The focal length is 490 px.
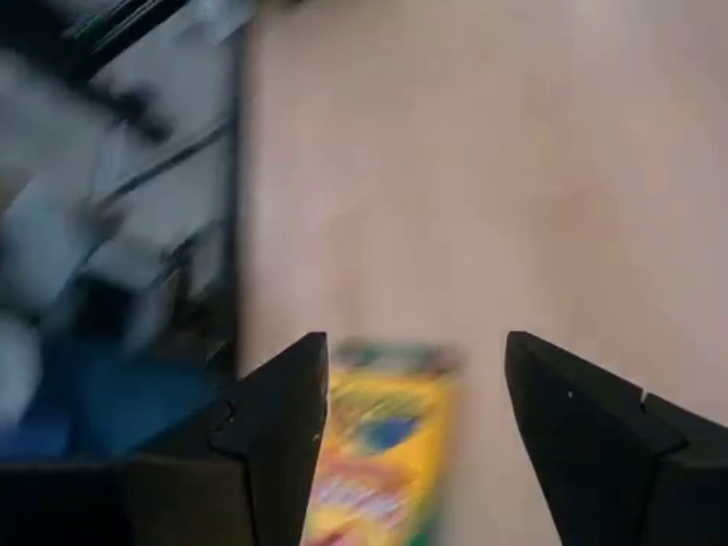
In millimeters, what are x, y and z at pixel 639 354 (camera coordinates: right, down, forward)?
(113, 33, 198)

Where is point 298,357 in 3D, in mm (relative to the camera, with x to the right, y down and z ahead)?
(-12, 15, 89)

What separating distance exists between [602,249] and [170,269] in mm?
247

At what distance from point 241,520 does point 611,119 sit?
25.4cm

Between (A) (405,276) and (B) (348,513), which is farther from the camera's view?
(A) (405,276)

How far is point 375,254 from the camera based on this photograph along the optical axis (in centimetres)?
28.9

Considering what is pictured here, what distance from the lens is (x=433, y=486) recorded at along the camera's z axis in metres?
0.219

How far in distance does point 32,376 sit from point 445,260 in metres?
0.626

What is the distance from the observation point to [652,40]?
0.806ft

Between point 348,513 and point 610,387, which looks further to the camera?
point 348,513

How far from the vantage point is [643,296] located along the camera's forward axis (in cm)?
20.5

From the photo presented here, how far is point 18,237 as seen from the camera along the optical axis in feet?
2.236

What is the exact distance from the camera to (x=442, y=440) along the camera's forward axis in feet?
0.744

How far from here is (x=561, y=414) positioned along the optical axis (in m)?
0.081

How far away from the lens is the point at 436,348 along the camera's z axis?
0.247m

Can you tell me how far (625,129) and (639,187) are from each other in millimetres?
33

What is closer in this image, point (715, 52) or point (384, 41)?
point (715, 52)

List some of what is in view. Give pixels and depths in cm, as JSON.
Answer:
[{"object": "box", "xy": [375, 442], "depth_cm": 23.3}]
